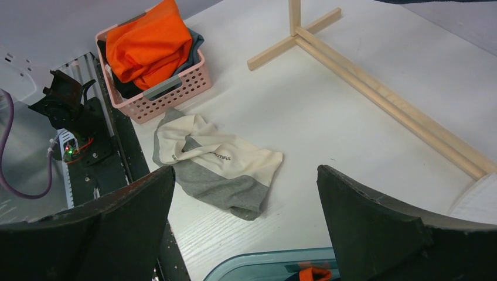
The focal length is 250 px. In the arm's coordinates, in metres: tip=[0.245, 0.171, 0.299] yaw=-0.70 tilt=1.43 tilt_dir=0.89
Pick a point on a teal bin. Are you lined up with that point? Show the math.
Teal bin: at (271, 266)
Spot straight below the gripper: (277, 247)
Error right in the image ≈ -0.006 m
Error up in the image ≈ -0.032 m
Image right, in the arm's axes = (cos(yaw), sin(yaw)) = (cos(-0.70), sin(-0.70)) = (0.765, -0.644)
Image up, in the arm's axes = (-sin(yaw), cos(yaw)) = (0.644, 0.765)
Move = error right · image right + error up · image up = -0.006 · (0.765, -0.644) + (-0.032) · (0.644, 0.765) = (-0.025, -0.021) m
Target = tip + move = (0.245, 0.171) + (-0.025, -0.021) = (0.220, 0.150) m
Distance to move = √((-0.025)² + (-0.021)²) = 0.033 m
Lined up (within 0.02 m)? 0.033 ≥ 0.02, so no
